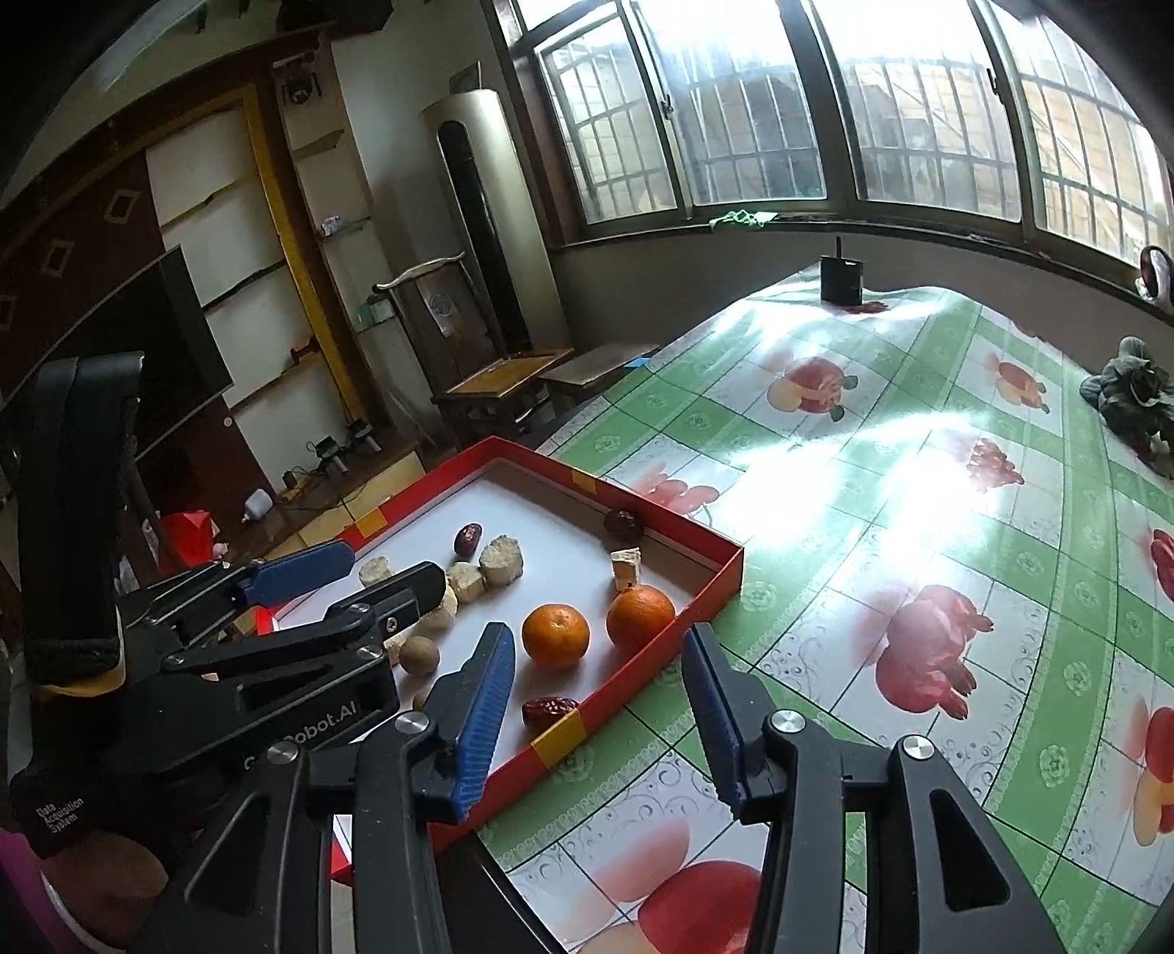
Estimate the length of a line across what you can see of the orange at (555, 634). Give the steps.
Real size ~ 3.2 cm
Edges: (555, 604), (555, 668)
Apparent size = 668 - 604 = 64 px
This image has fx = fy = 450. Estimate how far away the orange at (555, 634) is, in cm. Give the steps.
Depth = focal length * real size / apparent size = 450 * 3.2 / 64 = 22.5 cm
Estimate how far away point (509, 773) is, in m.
0.165
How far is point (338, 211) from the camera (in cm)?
134.6
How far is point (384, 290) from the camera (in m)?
1.370
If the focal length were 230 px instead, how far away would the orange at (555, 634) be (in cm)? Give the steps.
Depth = focal length * real size / apparent size = 230 * 3.2 / 64 = 11.5 cm
